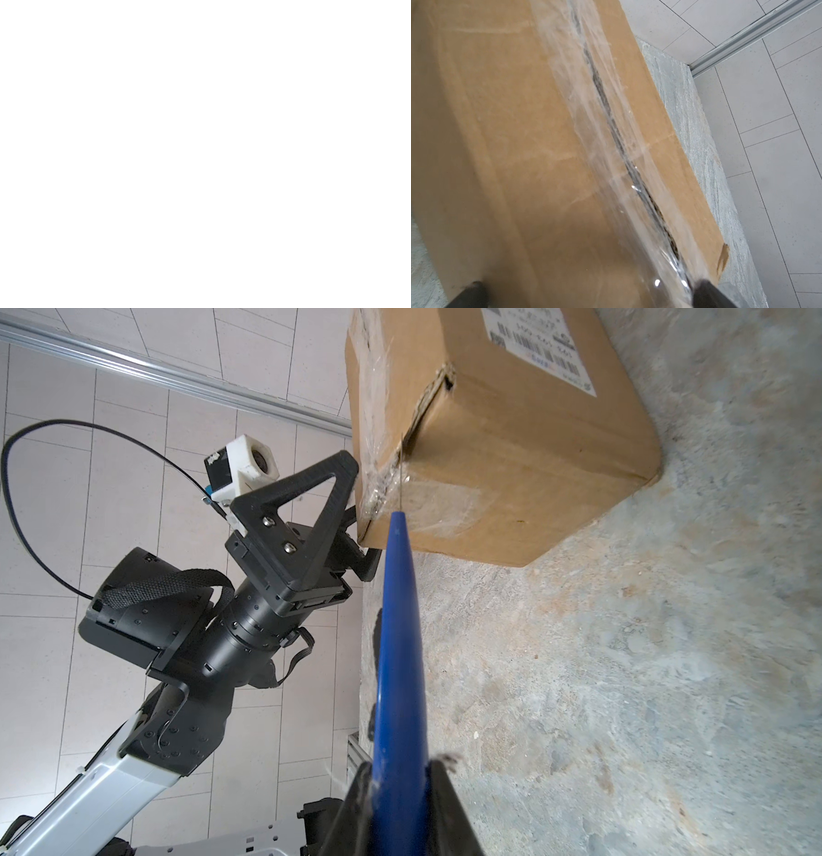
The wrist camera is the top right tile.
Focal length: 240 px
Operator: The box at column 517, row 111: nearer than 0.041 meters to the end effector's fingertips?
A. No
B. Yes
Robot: A
